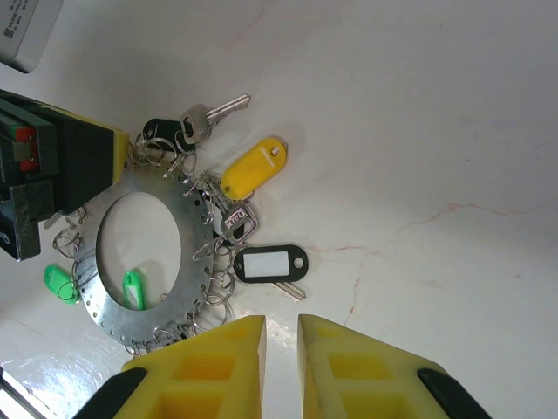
I want to know how far the green tag located at 59,284 is from the camera. In cm, please. Number only.
Answer:
28.6
Along the viewing direction, how far away is the white-labelled black tag located at 270,264? In cm, please. Number only.
Answer:
20.7
Measure how far the green tag located at 59,284 and the yellow tag located at 253,166 are from each other. In cm, please. Number only.
Answer:
20.5
Depth difference? the yellow tag located at 253,166 vs. the surface at 451,305. In cm, please. Number only.
Answer:
4.2
Tell me: the surface at 140,15 or the surface at 272,166, which is nearer the camera?
Answer:
surface at 272,166
